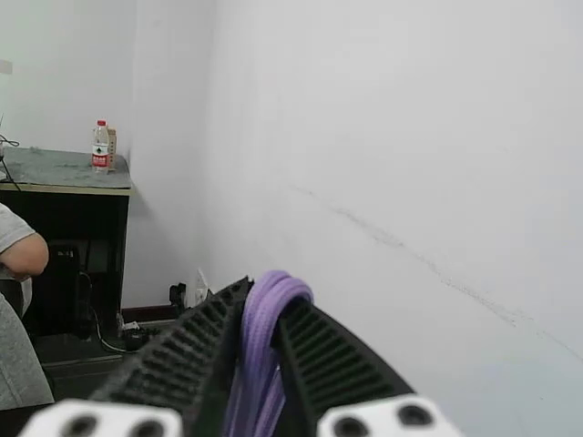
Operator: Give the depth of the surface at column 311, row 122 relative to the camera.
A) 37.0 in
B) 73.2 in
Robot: A
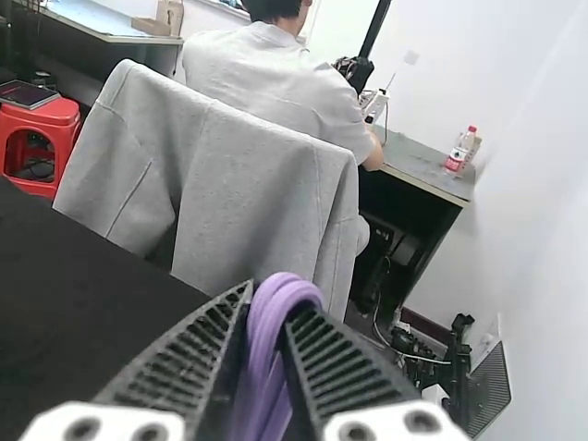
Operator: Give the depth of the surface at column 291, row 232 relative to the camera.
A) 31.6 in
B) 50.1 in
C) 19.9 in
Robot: A
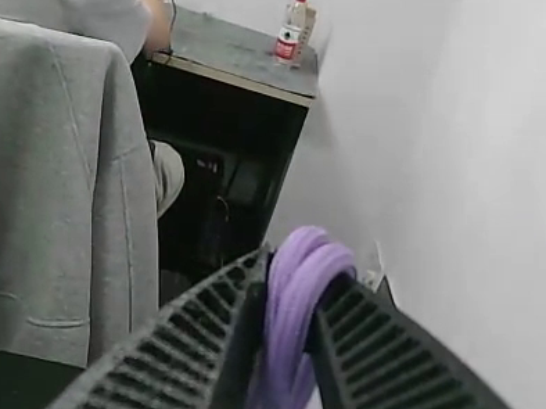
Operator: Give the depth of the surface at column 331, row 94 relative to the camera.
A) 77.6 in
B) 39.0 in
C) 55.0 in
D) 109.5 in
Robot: A
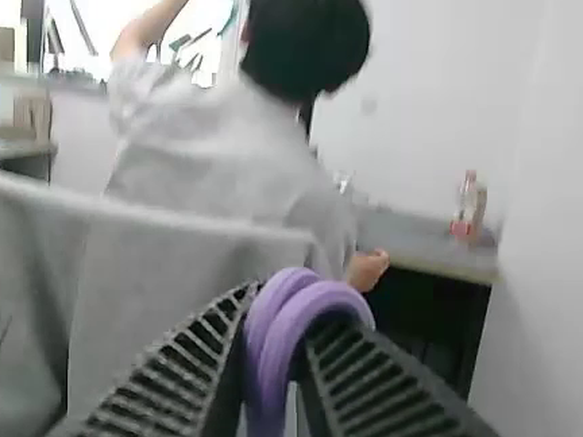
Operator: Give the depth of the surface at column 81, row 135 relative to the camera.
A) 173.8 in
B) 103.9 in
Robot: B
